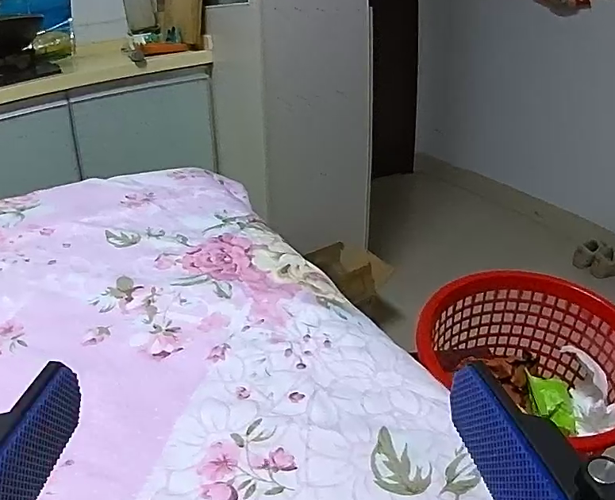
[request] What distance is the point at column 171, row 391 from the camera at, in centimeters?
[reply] Roughly 28.2 cm
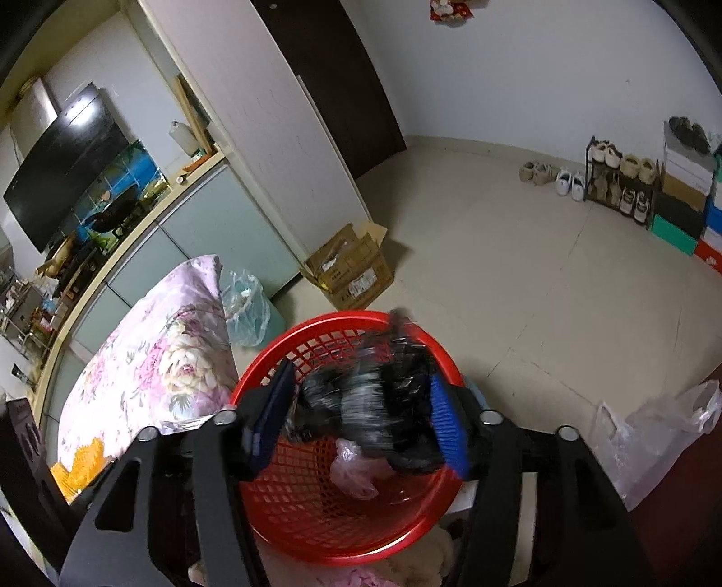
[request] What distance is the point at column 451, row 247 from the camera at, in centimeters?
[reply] Roughly 116.9 cm
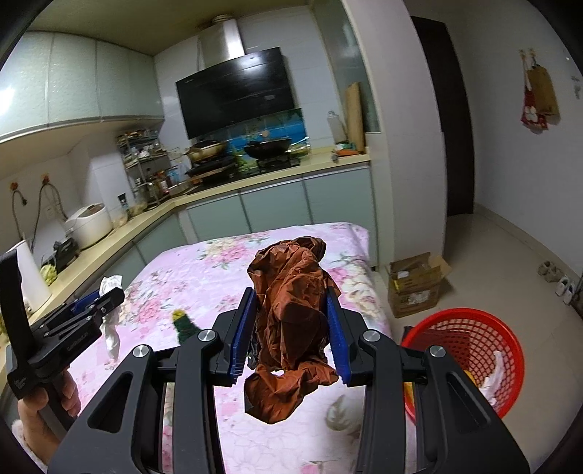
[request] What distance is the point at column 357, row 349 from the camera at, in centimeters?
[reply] Roughly 7.0 cm
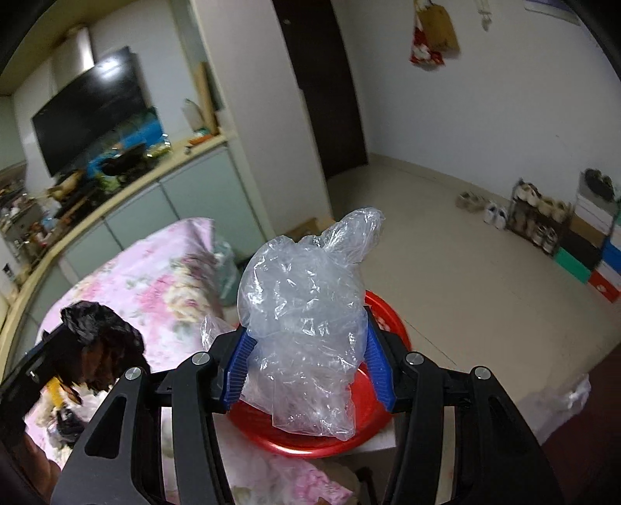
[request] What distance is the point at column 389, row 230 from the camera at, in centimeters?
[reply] Roughly 138.7 cm
